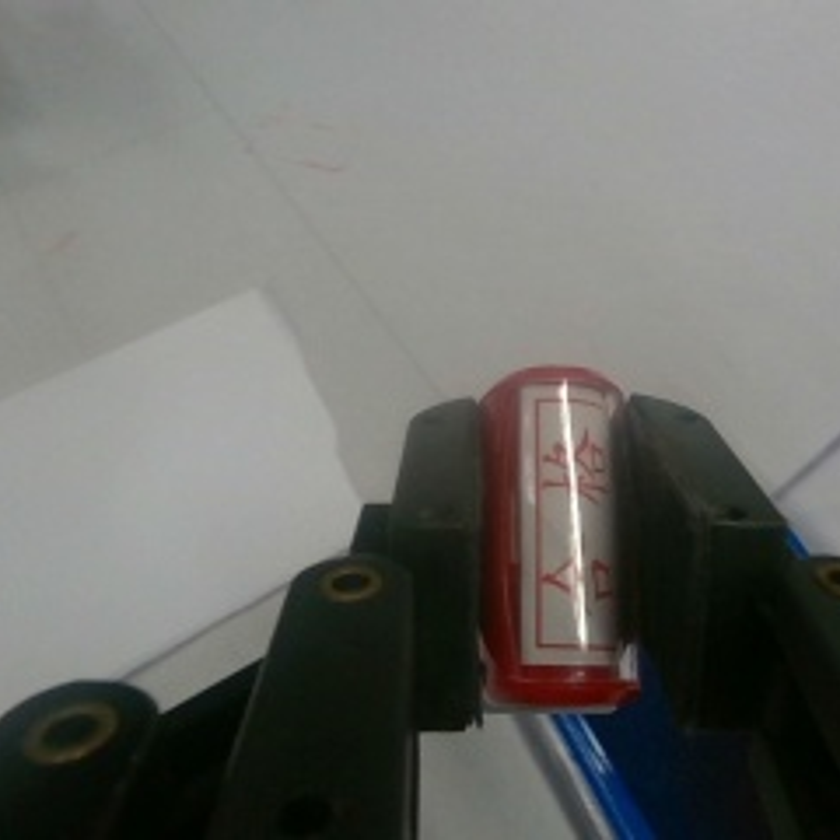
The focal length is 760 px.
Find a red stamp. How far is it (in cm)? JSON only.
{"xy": [551, 526], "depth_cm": 8.9}
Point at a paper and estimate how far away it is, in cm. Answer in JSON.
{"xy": [75, 540], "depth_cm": 22.1}
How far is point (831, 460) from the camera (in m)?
0.237
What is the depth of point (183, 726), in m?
0.065
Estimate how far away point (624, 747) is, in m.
0.180
